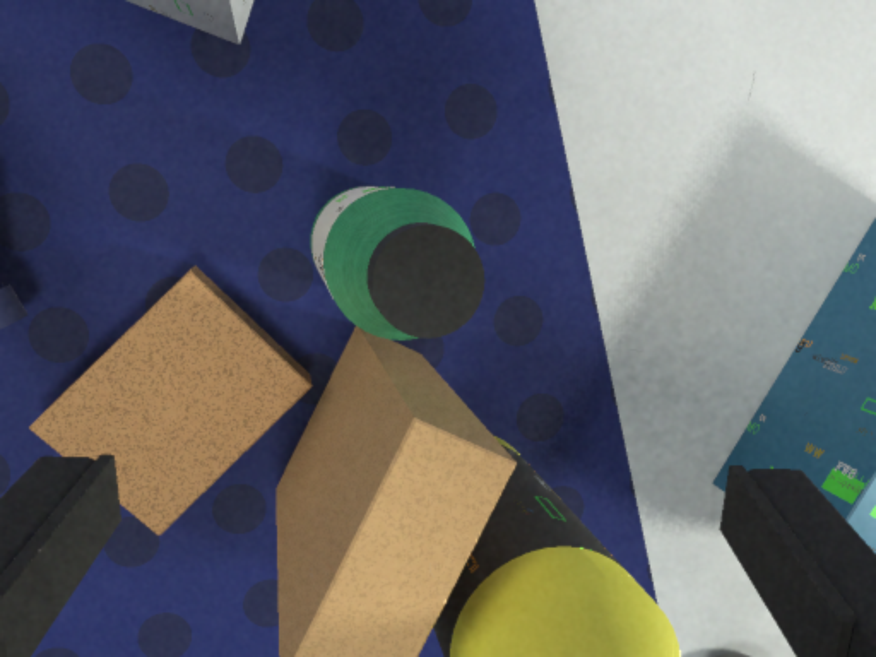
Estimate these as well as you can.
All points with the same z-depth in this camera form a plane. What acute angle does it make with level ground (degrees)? 15°
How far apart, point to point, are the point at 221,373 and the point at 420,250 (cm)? 15 cm
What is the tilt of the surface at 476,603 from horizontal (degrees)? 90°
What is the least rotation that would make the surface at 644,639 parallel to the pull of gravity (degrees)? 26°
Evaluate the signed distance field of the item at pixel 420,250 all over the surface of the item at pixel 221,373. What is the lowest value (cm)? 3 cm
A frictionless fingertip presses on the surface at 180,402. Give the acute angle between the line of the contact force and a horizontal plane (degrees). 90°
